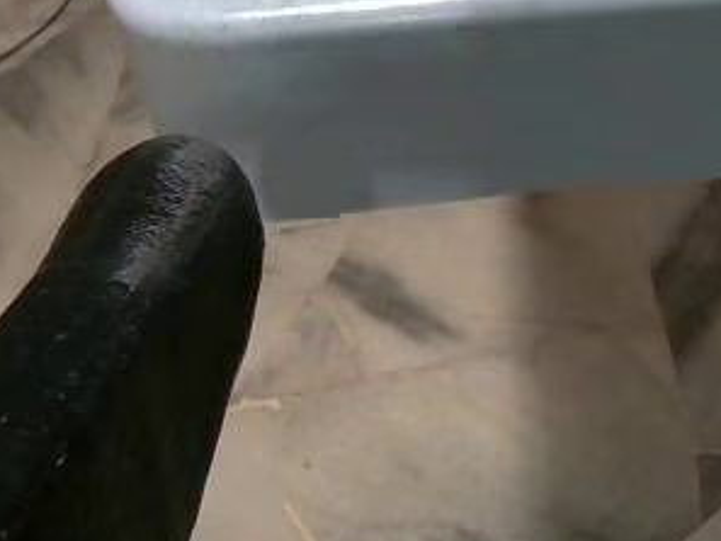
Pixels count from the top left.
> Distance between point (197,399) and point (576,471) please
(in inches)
The distance is about 33.5 inches.
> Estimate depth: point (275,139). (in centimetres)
Roughly 16.8 centimetres from the viewpoint.
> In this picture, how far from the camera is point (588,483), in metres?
Looks like 0.881 metres.
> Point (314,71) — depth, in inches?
Point (314,71) sits about 6.2 inches away.
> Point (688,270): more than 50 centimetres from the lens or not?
Yes.
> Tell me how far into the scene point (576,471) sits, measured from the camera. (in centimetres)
89.1 centimetres, roughly.
